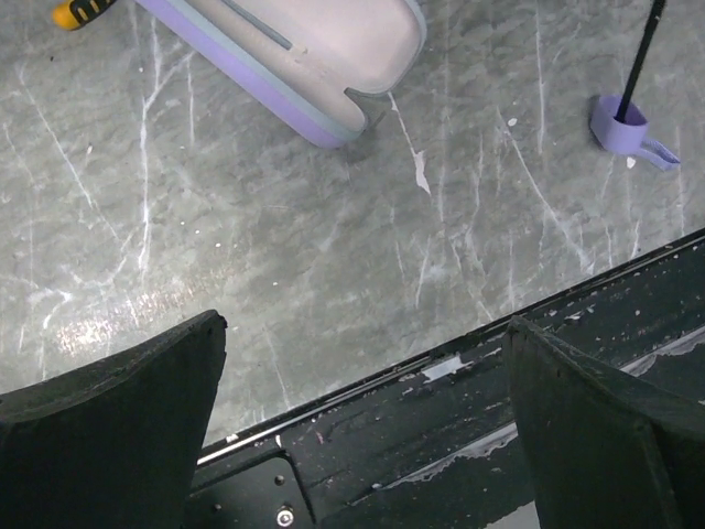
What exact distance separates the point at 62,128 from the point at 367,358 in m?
0.245

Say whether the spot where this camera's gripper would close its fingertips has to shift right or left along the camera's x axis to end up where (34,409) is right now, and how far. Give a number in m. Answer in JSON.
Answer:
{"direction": "left", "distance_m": 0.053}

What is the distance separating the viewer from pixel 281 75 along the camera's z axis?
0.333 m

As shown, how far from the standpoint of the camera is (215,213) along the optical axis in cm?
31.9

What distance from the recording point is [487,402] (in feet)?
1.087

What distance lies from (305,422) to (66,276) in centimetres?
17.5

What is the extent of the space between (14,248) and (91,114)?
0.096 meters

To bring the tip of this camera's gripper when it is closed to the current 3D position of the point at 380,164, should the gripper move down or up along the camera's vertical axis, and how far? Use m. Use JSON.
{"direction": "up", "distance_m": 0.089}

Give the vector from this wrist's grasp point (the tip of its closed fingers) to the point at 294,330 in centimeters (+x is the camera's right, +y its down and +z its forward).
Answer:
(-4.2, 2.5, 17.0)

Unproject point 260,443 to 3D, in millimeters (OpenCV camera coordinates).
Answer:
(-59, 115, 309)

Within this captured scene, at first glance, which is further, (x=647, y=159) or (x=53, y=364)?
(x=647, y=159)

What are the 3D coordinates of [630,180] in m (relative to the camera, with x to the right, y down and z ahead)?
(0.225, -0.068, 0.368)

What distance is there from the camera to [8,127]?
0.306 metres

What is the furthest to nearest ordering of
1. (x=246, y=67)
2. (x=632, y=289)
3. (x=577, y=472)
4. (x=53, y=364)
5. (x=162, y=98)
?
1. (x=632, y=289)
2. (x=162, y=98)
3. (x=53, y=364)
4. (x=246, y=67)
5. (x=577, y=472)

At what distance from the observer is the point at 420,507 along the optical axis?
315 millimetres

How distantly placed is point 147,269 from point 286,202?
0.099 metres

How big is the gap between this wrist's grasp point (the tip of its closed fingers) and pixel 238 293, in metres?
0.184

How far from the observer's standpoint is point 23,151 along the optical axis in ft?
1.005

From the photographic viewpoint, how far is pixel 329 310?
1.062 ft

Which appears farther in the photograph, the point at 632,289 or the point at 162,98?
the point at 632,289

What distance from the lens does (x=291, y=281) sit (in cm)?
32.2

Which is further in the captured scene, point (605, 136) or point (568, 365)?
point (605, 136)

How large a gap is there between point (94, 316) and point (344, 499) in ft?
0.643

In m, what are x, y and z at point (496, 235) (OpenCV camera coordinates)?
(0.107, -0.022, 0.347)

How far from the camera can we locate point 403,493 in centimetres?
31.4

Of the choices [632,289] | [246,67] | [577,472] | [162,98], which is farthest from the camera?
[632,289]

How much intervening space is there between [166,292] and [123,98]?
130mm
